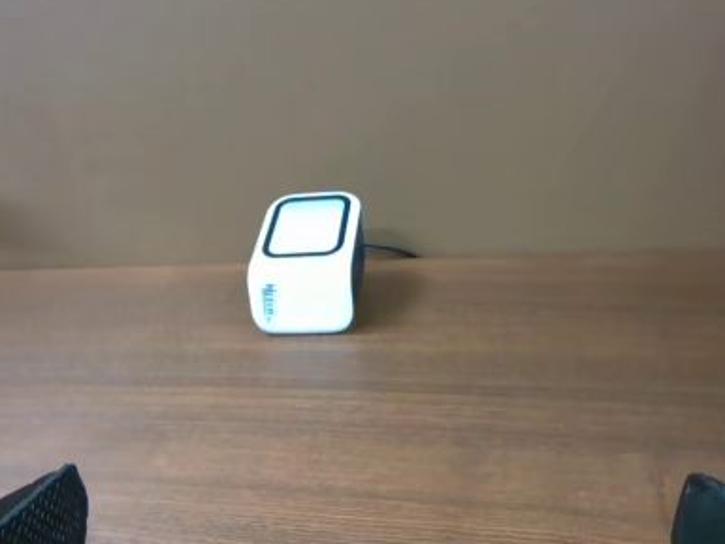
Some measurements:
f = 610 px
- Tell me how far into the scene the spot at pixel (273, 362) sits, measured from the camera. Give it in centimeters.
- From the viewpoint of this photo, the spot at pixel (273, 362) is 49.2 centimeters away.
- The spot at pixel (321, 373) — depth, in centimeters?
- Seen from the camera, the spot at pixel (321, 373) lies at a depth of 46.9 centimeters.
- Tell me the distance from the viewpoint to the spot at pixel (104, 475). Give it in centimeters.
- Along the camera's viewing axis, the spot at pixel (104, 475) is 39.2 centimeters out.
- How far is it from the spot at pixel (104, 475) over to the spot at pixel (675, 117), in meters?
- The Euclidean distance from the spot at pixel (104, 475) to the spot at pixel (675, 117) measures 0.537 meters.
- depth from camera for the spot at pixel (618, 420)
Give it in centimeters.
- The spot at pixel (618, 420) sits 37.9 centimeters from the camera.
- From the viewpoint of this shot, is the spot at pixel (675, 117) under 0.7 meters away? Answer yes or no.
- yes
